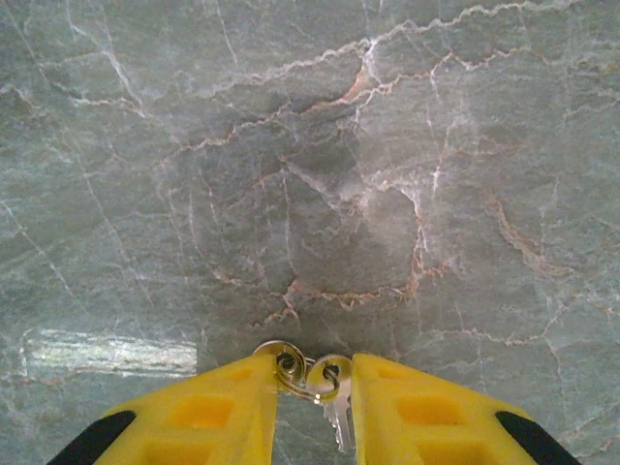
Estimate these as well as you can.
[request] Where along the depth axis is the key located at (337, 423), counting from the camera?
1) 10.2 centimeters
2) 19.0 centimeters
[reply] 1
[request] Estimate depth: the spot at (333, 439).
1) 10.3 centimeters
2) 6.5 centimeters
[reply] 1
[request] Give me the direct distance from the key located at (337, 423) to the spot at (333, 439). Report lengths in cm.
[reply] 0.5 centimeters
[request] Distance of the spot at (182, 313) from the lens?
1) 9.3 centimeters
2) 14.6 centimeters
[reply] 1
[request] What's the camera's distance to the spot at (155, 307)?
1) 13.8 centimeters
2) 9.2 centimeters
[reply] 2
